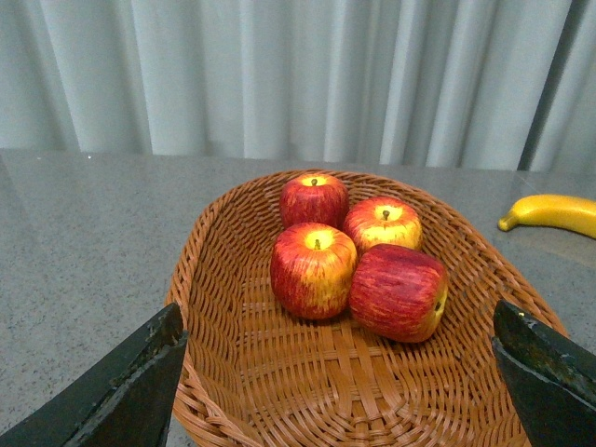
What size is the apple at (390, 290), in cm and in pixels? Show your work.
Real size ≈ 6.8 cm
Edges: (353, 280), (444, 306)
Size in pixels = √((444 − 353)² + (306 − 280)²) = 95 px
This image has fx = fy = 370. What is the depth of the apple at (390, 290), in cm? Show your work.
Depth = focal length × real size ÷ size in pixels = 370 × 6.8 ÷ 95 = 26.5 cm
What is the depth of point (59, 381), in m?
0.253
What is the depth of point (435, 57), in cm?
59.5
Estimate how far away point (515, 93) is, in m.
0.593
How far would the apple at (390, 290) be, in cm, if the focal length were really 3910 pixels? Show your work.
Depth = focal length × real size ÷ size in pixels = 3910 × 6.8 ÷ 95 = 279.9 cm
